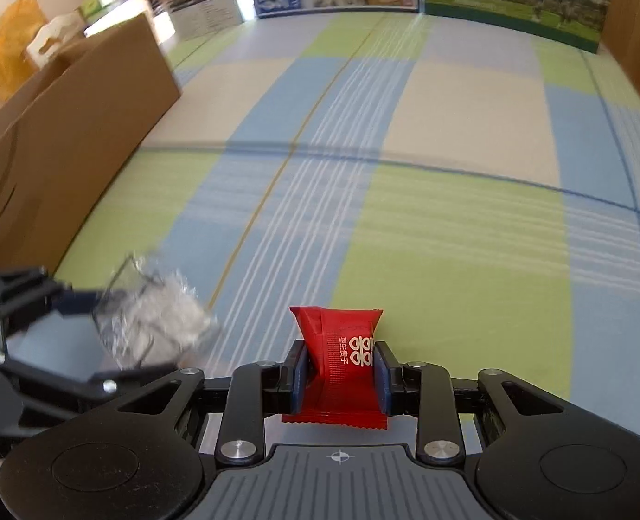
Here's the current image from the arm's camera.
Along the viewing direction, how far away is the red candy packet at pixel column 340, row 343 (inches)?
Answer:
approx. 5.2 in
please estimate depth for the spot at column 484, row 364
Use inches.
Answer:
approx. 6.5 in
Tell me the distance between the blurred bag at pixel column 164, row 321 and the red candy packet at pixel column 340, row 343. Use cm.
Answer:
approx. 11.6 cm
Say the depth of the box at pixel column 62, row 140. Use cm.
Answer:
approx. 24.2 cm
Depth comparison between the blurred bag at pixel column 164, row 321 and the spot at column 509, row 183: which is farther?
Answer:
the spot at column 509, row 183
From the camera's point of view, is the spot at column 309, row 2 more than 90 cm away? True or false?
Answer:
false
